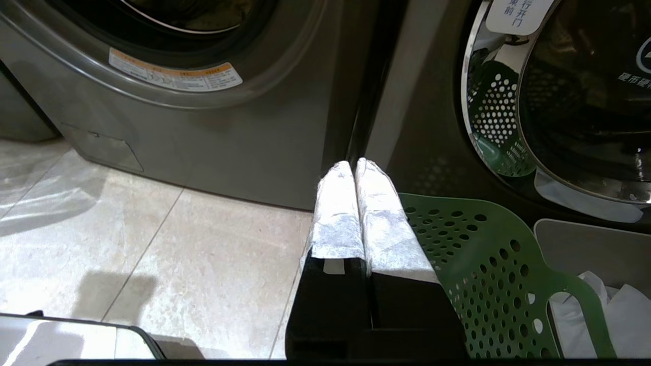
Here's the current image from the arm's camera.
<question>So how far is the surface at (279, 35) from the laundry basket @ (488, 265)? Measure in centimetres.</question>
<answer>50.2 centimetres</answer>
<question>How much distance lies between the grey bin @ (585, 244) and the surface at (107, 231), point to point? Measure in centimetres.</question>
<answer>94.9 centimetres</answer>
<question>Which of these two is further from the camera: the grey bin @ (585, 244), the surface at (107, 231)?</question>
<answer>The surface at (107, 231)</answer>
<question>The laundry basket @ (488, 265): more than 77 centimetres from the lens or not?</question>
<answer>No</answer>
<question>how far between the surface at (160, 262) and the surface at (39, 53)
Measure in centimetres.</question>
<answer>44.3 centimetres</answer>
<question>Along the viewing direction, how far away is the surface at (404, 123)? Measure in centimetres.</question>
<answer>48.9 centimetres</answer>
